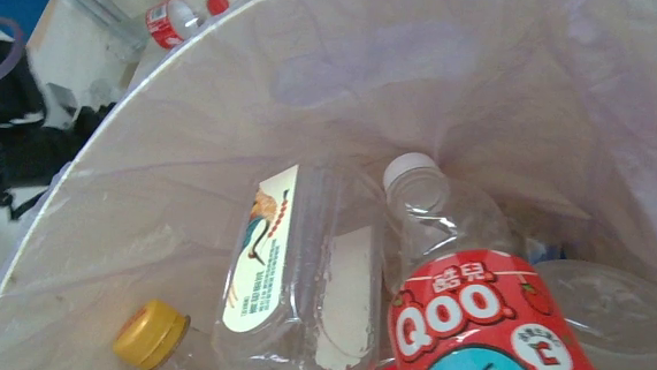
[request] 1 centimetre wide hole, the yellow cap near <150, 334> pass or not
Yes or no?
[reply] No.
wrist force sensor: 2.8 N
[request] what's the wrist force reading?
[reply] The wrist force sensor reads 2.8 N.
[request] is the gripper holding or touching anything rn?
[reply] nothing visible, gripper not in view
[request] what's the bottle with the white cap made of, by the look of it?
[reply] clear plastic
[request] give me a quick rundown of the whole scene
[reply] Looking into a pale translucent plastic bag with empty clear plastic bottles and containers in it, including one with a red Qoo label and one with a yellow cap. Outside the bag at the top left there's another bottle with a red label, plus some dark items on a light surface.
